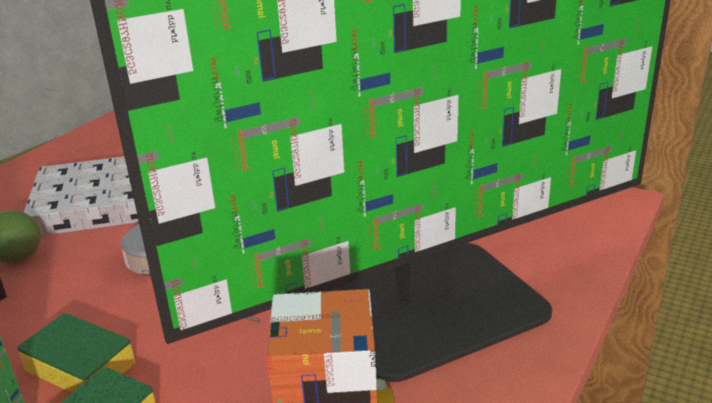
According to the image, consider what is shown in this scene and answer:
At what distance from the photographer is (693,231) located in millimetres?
2389

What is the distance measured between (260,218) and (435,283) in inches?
9.64

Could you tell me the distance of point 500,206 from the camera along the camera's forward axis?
32.34 inches

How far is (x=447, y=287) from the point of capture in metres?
0.852

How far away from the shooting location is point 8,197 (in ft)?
3.672

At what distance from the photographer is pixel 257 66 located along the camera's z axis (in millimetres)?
620

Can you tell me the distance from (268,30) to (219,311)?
0.265m

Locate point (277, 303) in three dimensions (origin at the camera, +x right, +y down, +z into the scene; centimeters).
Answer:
(-5.6, 7.3, 54.4)

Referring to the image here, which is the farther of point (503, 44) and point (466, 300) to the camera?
point (466, 300)

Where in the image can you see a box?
(81, 196)

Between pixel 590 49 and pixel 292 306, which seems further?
pixel 590 49

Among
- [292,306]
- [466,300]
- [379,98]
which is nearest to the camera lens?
[292,306]

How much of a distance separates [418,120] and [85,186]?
1.856 feet

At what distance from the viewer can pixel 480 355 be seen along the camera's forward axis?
0.778 metres

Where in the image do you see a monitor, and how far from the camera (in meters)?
(371,151), 0.710 meters

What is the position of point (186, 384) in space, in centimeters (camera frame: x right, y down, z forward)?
(-17.0, 18.3, 76.1)

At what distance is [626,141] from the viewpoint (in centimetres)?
87.0

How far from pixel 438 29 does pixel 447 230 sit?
0.219 meters

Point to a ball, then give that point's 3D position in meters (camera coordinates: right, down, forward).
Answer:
(18, 236), at (-0.415, 0.043, 0.931)

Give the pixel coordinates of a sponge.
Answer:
(74, 352)

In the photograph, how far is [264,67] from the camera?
62.3 cm
